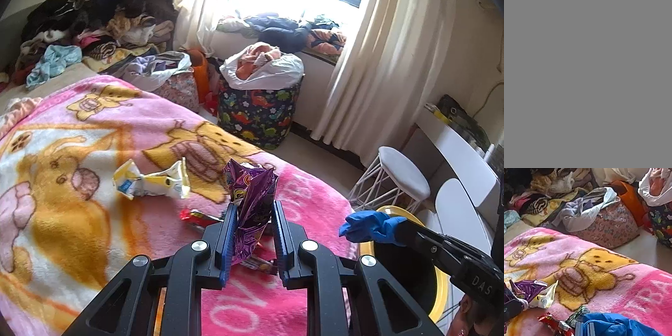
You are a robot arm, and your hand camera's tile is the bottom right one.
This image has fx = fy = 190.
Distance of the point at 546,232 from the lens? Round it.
Approx. 83 centimetres
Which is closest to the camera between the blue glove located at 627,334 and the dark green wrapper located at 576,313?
The blue glove
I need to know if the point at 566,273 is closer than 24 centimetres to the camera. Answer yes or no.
No
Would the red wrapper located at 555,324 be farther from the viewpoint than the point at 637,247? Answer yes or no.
No
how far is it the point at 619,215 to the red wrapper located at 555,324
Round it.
Approx. 125 centimetres
